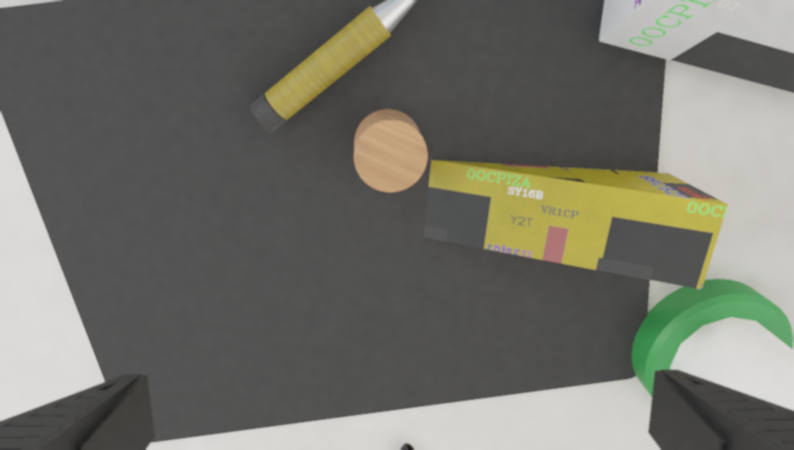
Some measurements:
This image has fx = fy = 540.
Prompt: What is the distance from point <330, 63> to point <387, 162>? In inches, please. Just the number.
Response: 2.1

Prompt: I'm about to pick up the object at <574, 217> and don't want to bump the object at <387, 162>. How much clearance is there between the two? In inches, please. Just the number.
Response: 0.3

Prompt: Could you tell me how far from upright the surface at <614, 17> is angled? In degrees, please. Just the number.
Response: 0

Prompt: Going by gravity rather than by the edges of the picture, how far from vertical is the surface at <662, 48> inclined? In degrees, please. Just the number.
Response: 28

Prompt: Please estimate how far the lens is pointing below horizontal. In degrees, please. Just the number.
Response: 68

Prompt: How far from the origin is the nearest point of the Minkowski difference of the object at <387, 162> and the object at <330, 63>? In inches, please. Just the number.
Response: 0.9

